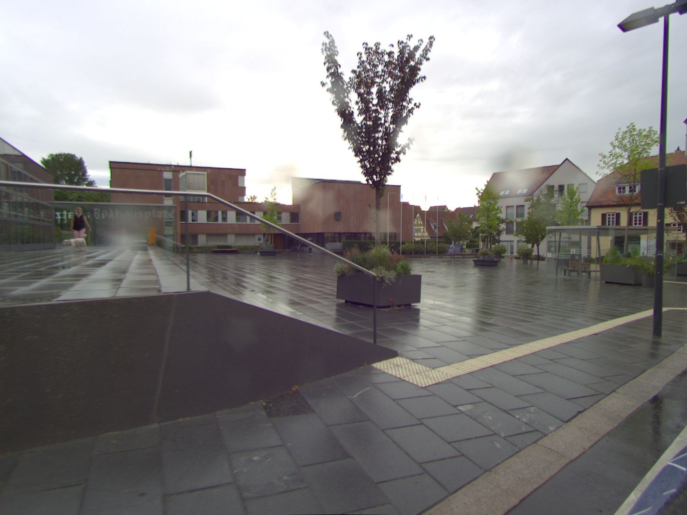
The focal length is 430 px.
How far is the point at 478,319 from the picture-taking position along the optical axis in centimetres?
856

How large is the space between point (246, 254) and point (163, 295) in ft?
164

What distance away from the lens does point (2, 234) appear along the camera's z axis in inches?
587

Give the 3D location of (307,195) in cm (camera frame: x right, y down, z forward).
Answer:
(-528, -874, 6196)

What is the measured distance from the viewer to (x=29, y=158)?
740 inches

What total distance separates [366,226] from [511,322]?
2036 inches

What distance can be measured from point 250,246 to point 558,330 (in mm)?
54980

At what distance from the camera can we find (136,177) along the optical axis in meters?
49.4

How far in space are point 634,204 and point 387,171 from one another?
160 ft

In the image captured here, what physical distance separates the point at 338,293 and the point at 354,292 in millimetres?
598

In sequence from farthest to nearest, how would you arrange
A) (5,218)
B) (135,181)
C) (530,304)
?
(135,181)
(5,218)
(530,304)

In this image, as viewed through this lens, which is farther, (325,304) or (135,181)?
(135,181)

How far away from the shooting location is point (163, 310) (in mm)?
3679

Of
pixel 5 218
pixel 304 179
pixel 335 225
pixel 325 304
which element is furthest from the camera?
pixel 304 179

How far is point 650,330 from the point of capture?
27.6ft

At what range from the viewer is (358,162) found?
1042 cm

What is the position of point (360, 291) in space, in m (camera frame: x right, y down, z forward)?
(0.40, 0.77, 10.11)

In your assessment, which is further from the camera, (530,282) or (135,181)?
(135,181)

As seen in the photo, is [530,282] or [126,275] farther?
[530,282]

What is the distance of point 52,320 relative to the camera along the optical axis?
320 centimetres

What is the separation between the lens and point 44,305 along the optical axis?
3.25 m

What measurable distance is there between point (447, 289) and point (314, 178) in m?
56.8

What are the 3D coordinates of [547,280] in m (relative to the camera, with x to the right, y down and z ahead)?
(9.91, 1.06, 20.81)
